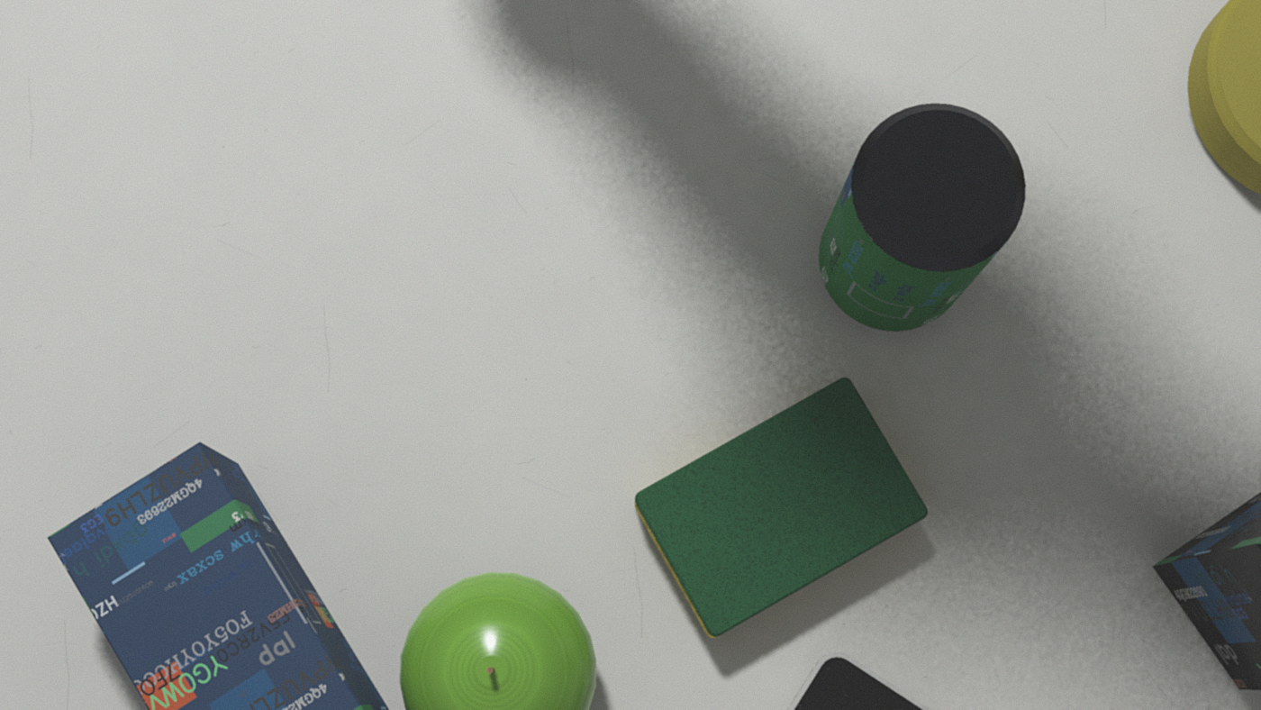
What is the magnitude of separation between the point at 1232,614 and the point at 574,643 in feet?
0.86

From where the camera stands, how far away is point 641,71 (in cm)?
78.8

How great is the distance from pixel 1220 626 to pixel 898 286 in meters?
0.20

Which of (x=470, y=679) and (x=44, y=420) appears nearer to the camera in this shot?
(x=470, y=679)

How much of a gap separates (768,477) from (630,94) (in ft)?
0.62

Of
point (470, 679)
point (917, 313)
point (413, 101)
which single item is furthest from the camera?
point (413, 101)

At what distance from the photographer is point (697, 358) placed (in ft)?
2.51

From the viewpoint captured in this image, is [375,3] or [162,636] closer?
[162,636]

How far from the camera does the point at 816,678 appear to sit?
730 mm

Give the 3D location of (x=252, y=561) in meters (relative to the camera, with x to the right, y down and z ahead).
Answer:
(-0.147, 0.081, 0.676)

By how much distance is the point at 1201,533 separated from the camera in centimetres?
74.6

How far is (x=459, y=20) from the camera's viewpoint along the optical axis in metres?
0.79

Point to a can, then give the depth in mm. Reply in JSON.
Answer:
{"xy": [920, 215], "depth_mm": 650}

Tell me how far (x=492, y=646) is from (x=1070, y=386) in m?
0.28

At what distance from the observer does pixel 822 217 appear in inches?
30.54

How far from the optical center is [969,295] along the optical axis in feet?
2.52

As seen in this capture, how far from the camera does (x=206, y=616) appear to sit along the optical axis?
2.204 ft

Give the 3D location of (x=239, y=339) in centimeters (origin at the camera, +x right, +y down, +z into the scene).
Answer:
(-17.3, -0.7, 76.5)
